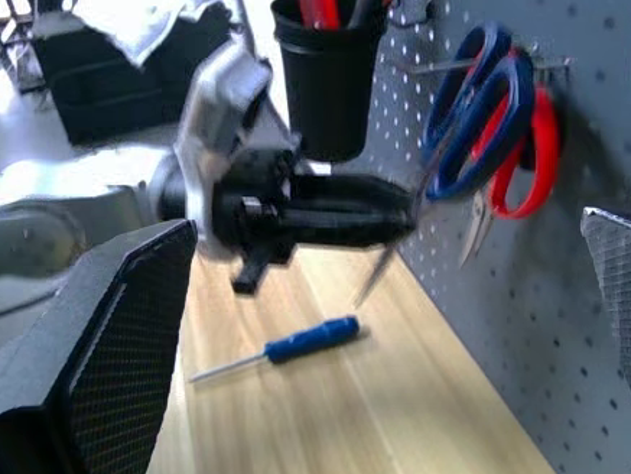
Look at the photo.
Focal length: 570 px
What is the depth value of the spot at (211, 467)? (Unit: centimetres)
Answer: 43.9
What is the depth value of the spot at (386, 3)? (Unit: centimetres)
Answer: 36.8
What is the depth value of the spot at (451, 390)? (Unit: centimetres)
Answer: 46.5
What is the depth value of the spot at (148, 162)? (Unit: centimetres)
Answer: 35.1
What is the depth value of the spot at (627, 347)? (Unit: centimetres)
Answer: 9.0
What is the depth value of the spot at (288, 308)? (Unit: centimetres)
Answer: 56.9
